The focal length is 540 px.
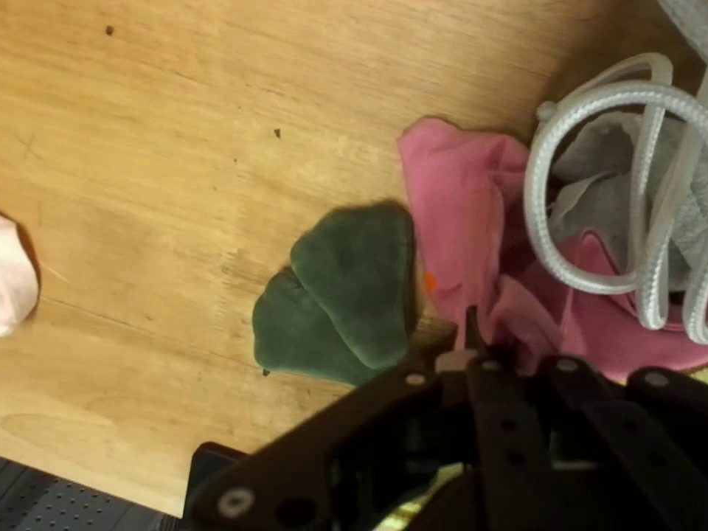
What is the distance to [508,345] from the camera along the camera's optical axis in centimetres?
14.1

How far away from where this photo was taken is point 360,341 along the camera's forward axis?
27.9 centimetres

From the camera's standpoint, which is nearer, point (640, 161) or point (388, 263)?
point (640, 161)

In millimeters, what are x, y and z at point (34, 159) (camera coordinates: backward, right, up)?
(-313, -174, 58)

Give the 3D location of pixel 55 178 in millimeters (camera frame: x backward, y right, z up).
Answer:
(-315, -164, 48)

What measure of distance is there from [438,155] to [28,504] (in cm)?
105.9

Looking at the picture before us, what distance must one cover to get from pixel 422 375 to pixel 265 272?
0.650 ft

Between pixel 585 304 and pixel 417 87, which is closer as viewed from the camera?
pixel 585 304

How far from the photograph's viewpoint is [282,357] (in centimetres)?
29.4

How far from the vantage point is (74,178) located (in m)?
0.31

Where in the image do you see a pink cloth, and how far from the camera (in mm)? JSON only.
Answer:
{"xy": [449, 198], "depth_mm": 252}

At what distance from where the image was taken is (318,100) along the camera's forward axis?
0.27m

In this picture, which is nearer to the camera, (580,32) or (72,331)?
(580,32)

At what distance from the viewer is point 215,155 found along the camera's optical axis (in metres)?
0.29

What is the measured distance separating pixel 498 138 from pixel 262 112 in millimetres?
116

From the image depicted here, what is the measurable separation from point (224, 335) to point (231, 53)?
0.519 feet

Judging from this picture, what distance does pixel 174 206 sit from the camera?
0.30m

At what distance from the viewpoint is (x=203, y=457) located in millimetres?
362
